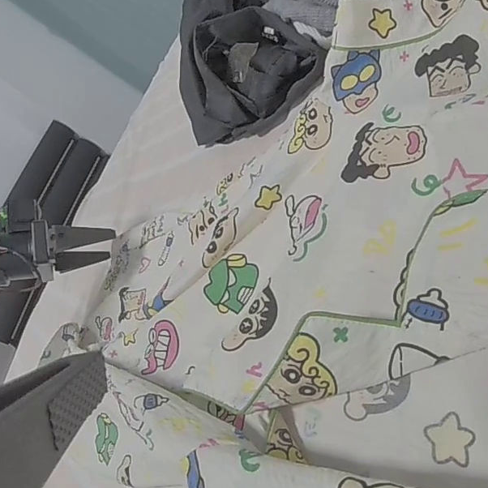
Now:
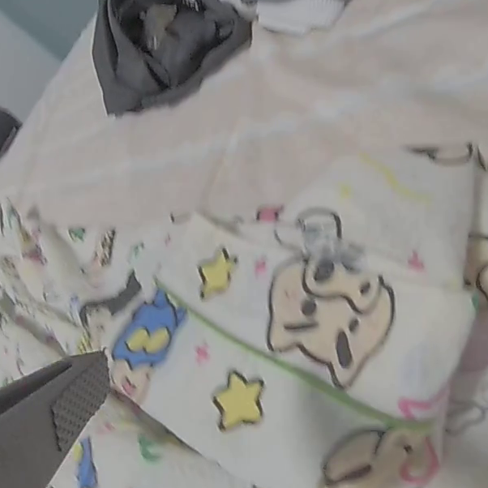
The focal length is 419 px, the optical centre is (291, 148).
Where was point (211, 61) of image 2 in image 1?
[296, 91]
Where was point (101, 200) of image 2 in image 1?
[196, 224]
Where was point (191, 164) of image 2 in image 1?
[286, 191]
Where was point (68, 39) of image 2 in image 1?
[148, 72]
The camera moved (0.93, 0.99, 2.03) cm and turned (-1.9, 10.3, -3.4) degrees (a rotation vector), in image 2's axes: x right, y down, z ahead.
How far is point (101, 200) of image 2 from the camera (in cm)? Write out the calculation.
In image 1: (196, 224)
Lens distortion: too large to triangulate
Estimated depth ≈ 37.5 cm
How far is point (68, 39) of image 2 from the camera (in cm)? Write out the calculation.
In image 1: (148, 72)
Lens distortion: too large to triangulate
Estimated depth ≈ 222.1 cm
